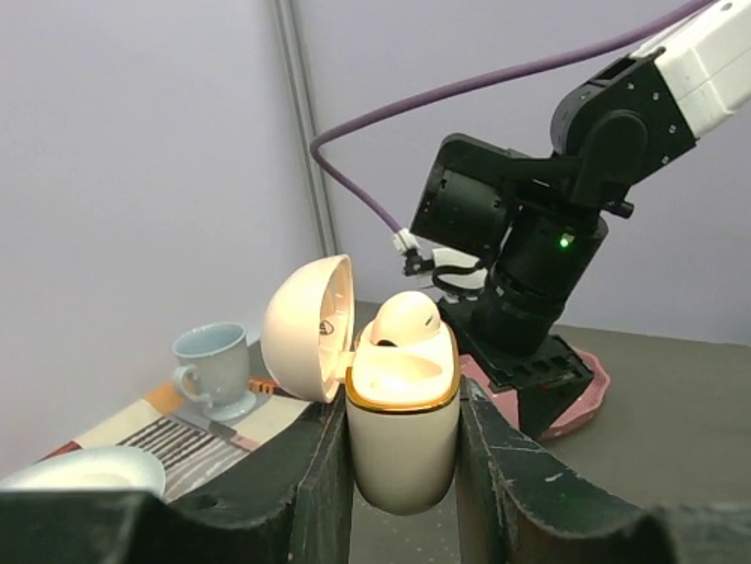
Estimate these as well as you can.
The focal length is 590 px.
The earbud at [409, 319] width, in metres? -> 0.014 m
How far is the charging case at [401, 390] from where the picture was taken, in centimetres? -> 11.0 cm
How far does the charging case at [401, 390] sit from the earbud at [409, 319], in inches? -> 1.0 in
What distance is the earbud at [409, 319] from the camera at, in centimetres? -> 13.1 cm
